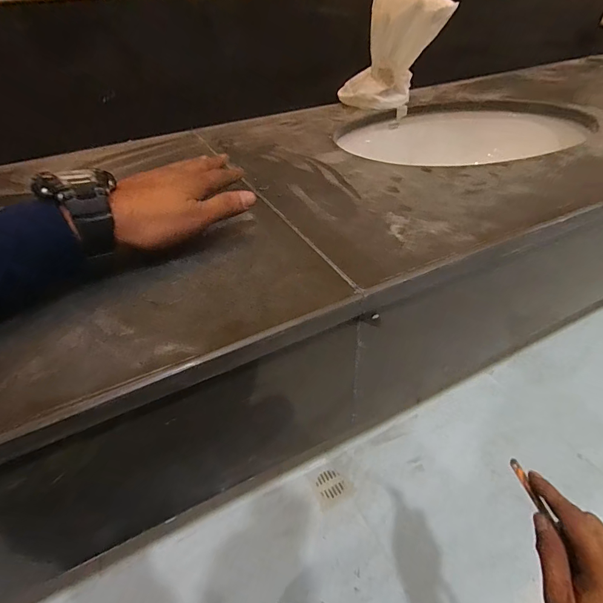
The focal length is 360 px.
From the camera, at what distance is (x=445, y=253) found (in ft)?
0.998

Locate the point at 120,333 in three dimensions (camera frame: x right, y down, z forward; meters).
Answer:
(-0.130, 0.023, 0.254)

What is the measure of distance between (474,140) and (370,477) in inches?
33.46

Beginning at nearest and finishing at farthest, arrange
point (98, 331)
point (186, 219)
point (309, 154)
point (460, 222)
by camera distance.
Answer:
1. point (98, 331)
2. point (186, 219)
3. point (460, 222)
4. point (309, 154)

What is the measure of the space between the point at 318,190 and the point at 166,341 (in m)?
0.265

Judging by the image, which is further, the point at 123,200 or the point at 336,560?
the point at 336,560

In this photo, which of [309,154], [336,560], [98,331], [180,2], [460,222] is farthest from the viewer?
[336,560]

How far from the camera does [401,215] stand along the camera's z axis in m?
0.363

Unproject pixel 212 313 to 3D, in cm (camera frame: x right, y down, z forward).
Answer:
(-6.6, 0.9, 26.5)

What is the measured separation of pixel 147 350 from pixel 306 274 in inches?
5.30

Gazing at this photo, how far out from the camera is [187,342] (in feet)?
0.805

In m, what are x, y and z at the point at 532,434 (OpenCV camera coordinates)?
(0.653, 0.376, 1.006)

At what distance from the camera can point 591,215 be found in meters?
0.361

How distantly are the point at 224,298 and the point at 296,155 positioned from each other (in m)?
0.329

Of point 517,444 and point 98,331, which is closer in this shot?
point 98,331

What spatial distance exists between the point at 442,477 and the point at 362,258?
0.875 metres

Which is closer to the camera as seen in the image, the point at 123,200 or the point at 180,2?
the point at 123,200

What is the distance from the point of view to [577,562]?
294 mm

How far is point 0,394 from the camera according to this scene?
0.221 metres

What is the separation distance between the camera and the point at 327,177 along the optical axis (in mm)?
452

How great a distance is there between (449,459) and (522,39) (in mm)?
1177

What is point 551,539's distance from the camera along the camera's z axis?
0.314m

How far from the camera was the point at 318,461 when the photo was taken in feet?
3.296
